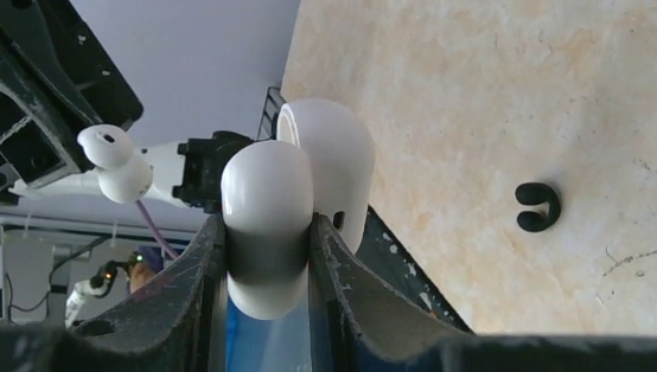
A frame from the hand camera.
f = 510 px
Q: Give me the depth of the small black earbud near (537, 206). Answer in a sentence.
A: The depth of the small black earbud near (537, 206) is 28.7 cm.
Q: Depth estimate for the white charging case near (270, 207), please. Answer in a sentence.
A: Relative to the camera, the white charging case near (270, 207) sits at a depth of 12.4 cm.
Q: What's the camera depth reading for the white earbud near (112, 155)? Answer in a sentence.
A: The camera is separated from the white earbud near (112, 155) by 14.2 cm.
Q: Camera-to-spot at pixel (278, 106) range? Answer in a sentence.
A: The estimated depth of the spot at pixel (278, 106) from the camera is 80.3 cm.
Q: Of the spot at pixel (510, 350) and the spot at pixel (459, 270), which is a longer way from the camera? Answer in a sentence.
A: Of the spot at pixel (510, 350) and the spot at pixel (459, 270), the one farther from the camera is the spot at pixel (459, 270).
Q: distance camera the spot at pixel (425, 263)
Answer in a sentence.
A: From the lens, the spot at pixel (425, 263) is about 38.7 cm away.
